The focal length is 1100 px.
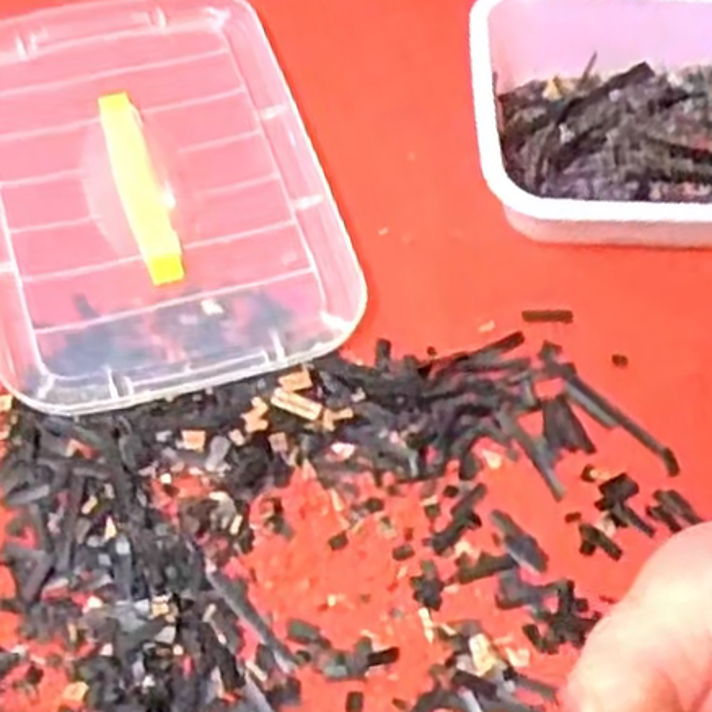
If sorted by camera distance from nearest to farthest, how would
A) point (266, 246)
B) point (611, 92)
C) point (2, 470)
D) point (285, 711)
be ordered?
point (285, 711) → point (2, 470) → point (266, 246) → point (611, 92)

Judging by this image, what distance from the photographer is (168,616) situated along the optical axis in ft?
2.031

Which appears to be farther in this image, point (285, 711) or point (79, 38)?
point (79, 38)

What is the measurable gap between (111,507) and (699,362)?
39.4 cm

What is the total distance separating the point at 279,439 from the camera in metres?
0.685

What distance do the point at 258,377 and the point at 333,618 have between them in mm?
162

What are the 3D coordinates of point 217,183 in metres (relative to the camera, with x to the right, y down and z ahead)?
(-0.100, -0.123, 0.797)

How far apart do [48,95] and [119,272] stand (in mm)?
179

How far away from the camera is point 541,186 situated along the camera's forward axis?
2.684 feet

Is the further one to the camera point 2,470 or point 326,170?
point 326,170

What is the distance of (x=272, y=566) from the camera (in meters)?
0.649

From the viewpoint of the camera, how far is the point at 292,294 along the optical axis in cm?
74.2

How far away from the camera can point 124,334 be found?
722 mm

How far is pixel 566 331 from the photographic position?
756 millimetres

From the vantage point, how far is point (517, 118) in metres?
0.847

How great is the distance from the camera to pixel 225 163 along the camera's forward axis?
80.7cm

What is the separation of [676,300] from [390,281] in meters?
0.199

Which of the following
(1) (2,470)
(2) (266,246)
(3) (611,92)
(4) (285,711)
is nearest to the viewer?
(4) (285,711)

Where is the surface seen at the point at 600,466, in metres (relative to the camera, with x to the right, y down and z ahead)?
(0.154, 0.071, 0.697)

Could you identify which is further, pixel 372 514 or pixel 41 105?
pixel 41 105

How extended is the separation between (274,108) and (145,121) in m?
0.096

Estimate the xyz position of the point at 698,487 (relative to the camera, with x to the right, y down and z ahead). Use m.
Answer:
(0.213, 0.083, 0.688)

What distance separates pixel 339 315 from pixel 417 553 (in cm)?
17.3
